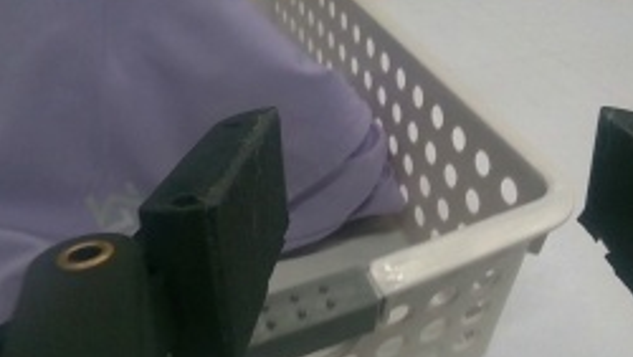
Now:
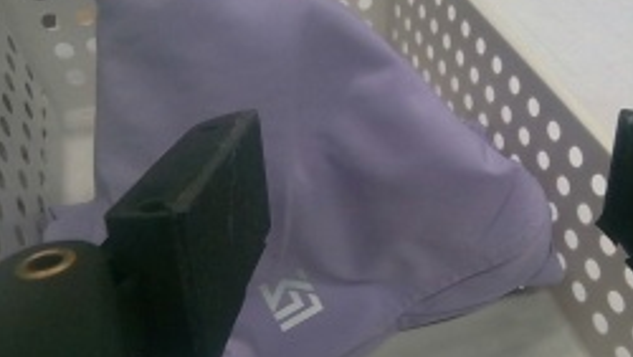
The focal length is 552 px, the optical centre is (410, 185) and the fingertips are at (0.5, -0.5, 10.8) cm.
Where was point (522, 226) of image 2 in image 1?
[344, 133]
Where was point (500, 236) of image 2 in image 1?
[321, 143]
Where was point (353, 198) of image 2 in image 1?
[173, 94]
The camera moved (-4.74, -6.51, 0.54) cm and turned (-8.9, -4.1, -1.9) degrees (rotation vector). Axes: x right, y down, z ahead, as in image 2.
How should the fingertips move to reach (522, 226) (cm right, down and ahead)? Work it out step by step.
Match in image 1: (344, 133)
Lens distortion: small
With the camera's turn undone = (344, 133) rotated by (8.9, 4.1, 1.9) degrees = (386, 43)
Disparity in y = 43 - 226 = -183 px
Pixels from centre = 43 - 185 = -142 px
Depth = (focal length * move down - pixels from centre * move ahead) / disparity = (552 * (-6.51) - (-142) * 0.54) / (-183) = (-3593.52 - (-76.68)) / (-183) = -3516.84 / (-183) = 19.2 cm
Right of the camera = (x - centre x) * depth / focal length = (522 - 410) * 19.2 / 552 = 3.9 cm
Down from the camera = (y - centre y) * depth / focal length = (226 - 185) * 19.2 / 552 = 1.4 cm
From the fingertips = (right, down, depth) - fingertips = (3.9, 1.4, 19.2) - (0.5, -0.5, 10.8) = (3.4, 1.9, 8.4) cm
Would closing now pinch that exact spot? no
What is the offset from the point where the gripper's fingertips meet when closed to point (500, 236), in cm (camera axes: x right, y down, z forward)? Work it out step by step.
Match in image 1: (321, 143)
Lens distortion: small
With the camera's turn undone = (321, 143) rotated by (8.9, 4.1, 1.9) degrees = (362, 53)
Disparity in y = 53 - 236 = -183 px
Pixels from centre = 53 - 185 = -132 px
Depth = (focal length * move down - pixels from centre * move ahead) / disparity = (552 * (-6.51) - (-132) * 0.54) / (-183) = (-3593.52 - (-71.28)) / (-183) = -3522.24 / (-183) = 19.2 cm
Right of the camera = (x - centre x) * depth / focal length = (500 - 410) * 19.2 / 552 = 3.1 cm
Down from the camera = (y - centre y) * depth / focal length = (236 - 185) * 19.2 / 552 = 1.8 cm
From the fingertips = (right, down, depth) - fingertips = (3.1, 1.8, 19.2) - (0.5, -0.5, 10.8) = (2.6, 2.3, 8.4) cm
Would closing now pinch that exact spot? no
